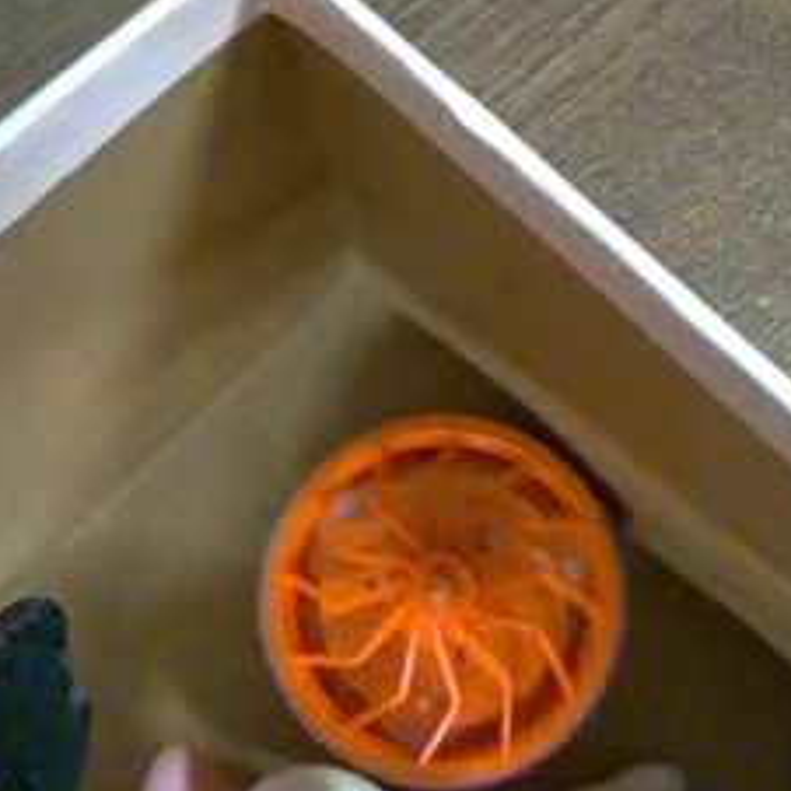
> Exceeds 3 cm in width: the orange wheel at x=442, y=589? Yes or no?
Yes
